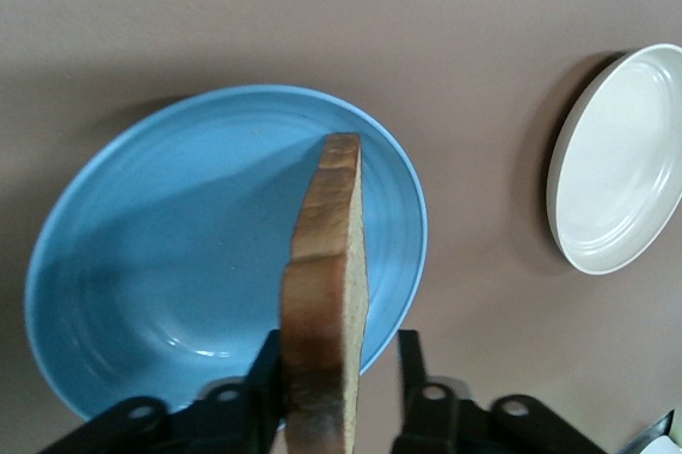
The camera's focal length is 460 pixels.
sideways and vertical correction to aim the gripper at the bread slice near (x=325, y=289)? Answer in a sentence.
Lining the jaws up with the bread slice near (x=325, y=289) requires a translation of 0.2 cm to the left and 3.6 cm up.
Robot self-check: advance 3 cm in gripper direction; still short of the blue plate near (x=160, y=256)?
yes
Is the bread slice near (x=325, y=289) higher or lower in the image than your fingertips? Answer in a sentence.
The bread slice near (x=325, y=289) is higher in the image.
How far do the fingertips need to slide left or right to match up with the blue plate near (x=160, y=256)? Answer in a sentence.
Taken left-right from the claw, the blue plate near (x=160, y=256) is located 9.3 cm to the left.
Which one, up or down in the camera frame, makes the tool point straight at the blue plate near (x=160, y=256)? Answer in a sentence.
Per the wrist feed, pointing the jaws at the blue plate near (x=160, y=256) needs a move up.
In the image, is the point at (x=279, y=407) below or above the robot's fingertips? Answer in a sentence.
The point at (x=279, y=407) appears below the robot's fingertips in the image.
